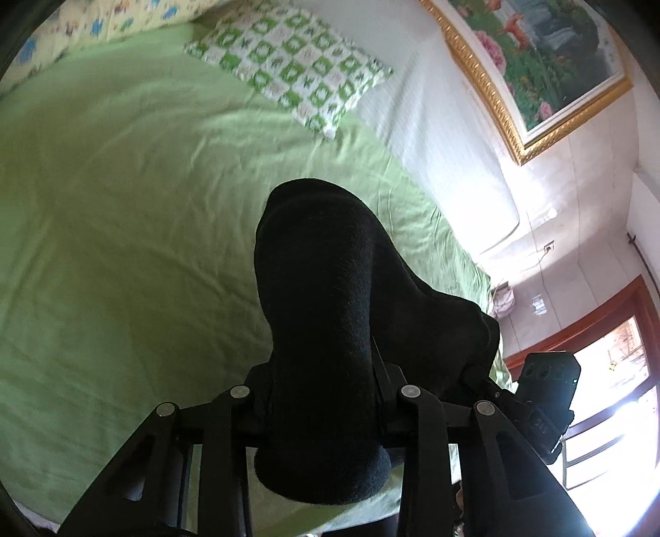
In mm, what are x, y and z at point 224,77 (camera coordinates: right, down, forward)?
(-174, -342, 313)

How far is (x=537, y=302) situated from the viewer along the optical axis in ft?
4.67

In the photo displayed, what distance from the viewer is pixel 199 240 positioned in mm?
194

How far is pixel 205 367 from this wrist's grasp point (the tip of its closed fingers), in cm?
8.8

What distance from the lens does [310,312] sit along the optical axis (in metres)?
0.09

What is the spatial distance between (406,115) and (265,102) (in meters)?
0.34

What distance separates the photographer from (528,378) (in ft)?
0.65

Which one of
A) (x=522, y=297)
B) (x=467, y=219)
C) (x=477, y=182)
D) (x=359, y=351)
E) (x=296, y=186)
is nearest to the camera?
(x=359, y=351)

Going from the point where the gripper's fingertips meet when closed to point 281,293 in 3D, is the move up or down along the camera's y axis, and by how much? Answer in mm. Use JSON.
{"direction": "up", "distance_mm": 27}

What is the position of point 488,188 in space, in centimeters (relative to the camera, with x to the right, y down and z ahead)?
(55.9, -29.5, 69.9)

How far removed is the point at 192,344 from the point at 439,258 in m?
0.61

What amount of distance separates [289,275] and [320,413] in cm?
5.6

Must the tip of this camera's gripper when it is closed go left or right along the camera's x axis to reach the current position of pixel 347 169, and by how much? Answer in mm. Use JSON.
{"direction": "right", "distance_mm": 46}

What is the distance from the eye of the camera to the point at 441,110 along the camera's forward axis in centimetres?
49.5

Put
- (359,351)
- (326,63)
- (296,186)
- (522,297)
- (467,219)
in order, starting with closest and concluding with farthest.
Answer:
1. (359,351)
2. (296,186)
3. (326,63)
4. (467,219)
5. (522,297)

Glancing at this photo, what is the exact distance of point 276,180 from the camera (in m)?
0.31

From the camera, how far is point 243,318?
0.19 m

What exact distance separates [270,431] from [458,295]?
0.64m

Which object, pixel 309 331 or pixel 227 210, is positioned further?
pixel 227 210

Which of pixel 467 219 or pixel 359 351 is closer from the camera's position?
pixel 359 351

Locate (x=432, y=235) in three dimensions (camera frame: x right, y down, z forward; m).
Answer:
(0.296, -0.110, 0.651)

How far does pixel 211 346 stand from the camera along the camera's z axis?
161 millimetres

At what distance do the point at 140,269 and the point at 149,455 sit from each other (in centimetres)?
13.7

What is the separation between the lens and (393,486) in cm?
20.1

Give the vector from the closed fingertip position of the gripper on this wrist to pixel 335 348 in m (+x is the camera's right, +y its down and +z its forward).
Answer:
(0.004, -0.010, -0.048)

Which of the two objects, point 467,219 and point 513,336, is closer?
point 467,219

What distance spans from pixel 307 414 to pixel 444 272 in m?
0.61
